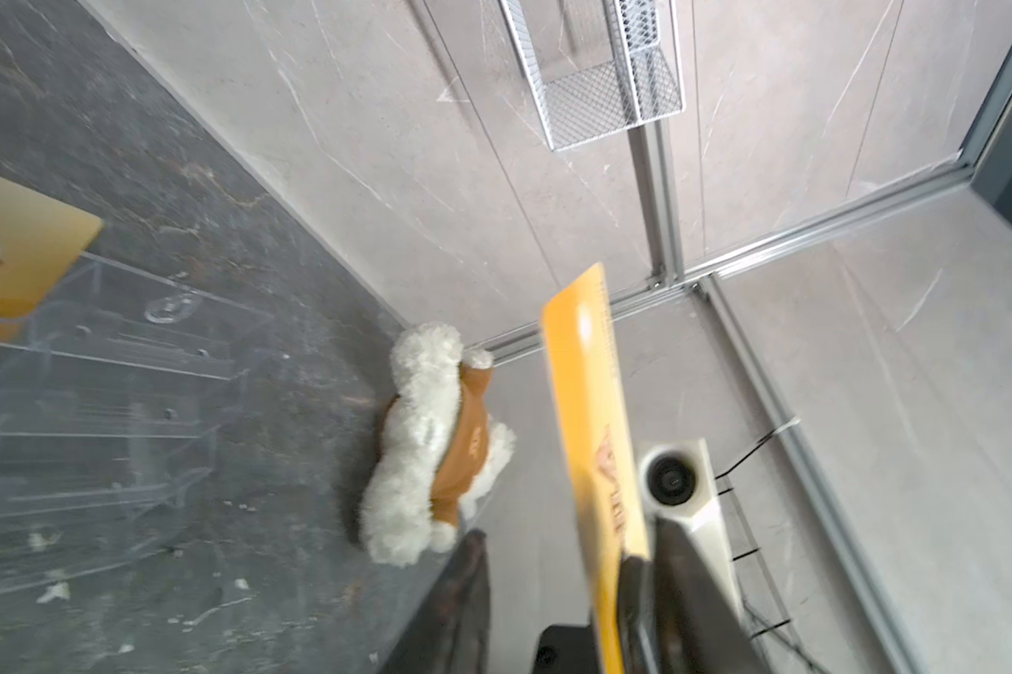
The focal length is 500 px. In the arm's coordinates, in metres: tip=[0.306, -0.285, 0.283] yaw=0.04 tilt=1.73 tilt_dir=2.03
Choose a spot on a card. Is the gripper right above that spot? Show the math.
Card: pixel (591, 412)
Spot straight below the gripper: (572, 565)
Gap right in the picture ≈ -0.025 m, after correcting for the viewing angle (in raw pixels, the point is right of the landing spot)
Gap up in the picture ≈ 0.000 m
Picture right, in the arm's axes = (cos(yaw), sin(yaw)) = (cos(0.04), sin(0.04)) = (0.999, 0.040)
Picture up, in the arm's axes = (-sin(yaw), cos(yaw)) = (-0.040, 0.999)
Move = gap right × picture right + gap up × picture up = -0.025 × (0.999, 0.040) + 0.000 × (-0.040, 0.999) = (-0.025, -0.001) m
Goal = tip + move = (0.306, -0.285) + (-0.025, -0.001) = (0.281, -0.286) m
Distance to move = √((-0.025)² + (-0.001)²) = 0.025 m
Lined up (within 0.02 m)? 0.025 ≥ 0.02, so no
